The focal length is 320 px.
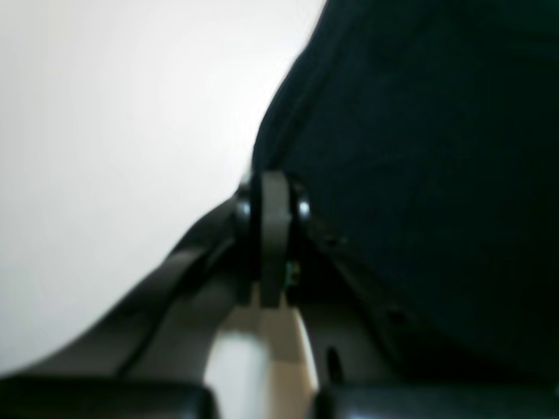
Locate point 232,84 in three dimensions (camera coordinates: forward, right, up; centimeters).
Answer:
(12.8, -1.9, 5.1)

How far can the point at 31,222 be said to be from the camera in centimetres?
11.1

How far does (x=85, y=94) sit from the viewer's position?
124mm

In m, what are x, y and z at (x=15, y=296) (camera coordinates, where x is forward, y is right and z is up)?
(0.105, -0.093, -0.031)

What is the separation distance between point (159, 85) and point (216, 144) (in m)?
0.036

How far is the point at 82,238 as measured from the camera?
11.1 centimetres

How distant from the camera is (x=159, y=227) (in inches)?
4.42

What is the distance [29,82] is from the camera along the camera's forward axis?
12.5cm

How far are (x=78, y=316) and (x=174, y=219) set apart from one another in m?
0.046

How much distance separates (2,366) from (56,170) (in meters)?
0.070

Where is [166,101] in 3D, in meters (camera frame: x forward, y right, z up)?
(0.125, -0.045, 0.043)

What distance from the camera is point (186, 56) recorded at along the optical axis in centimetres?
13.0

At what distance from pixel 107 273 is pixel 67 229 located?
0.075ft

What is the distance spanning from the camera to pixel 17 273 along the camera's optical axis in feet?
0.350

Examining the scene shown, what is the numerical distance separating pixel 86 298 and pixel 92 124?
0.067 meters

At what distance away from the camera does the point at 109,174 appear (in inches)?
4.59

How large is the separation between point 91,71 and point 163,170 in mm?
56

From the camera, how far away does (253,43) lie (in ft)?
0.435
